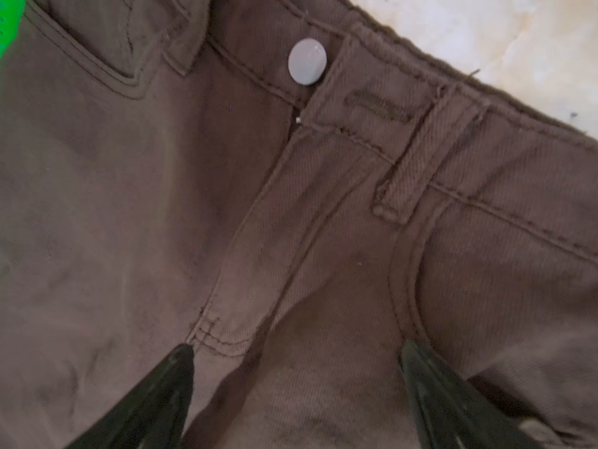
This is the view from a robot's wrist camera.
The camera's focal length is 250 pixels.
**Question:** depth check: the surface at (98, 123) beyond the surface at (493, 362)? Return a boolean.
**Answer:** True

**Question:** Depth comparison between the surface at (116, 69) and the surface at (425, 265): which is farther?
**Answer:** Farther: the surface at (116, 69)

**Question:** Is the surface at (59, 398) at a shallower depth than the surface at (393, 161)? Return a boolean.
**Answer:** False

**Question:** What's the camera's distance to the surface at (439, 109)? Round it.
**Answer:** Depth: 11 centimetres.

